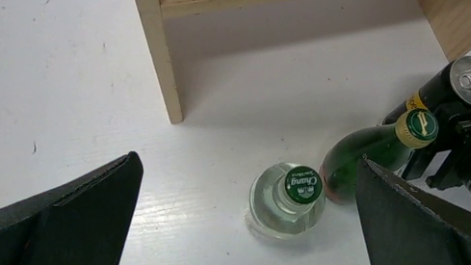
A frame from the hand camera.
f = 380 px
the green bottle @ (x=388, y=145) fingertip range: 0.194 m.
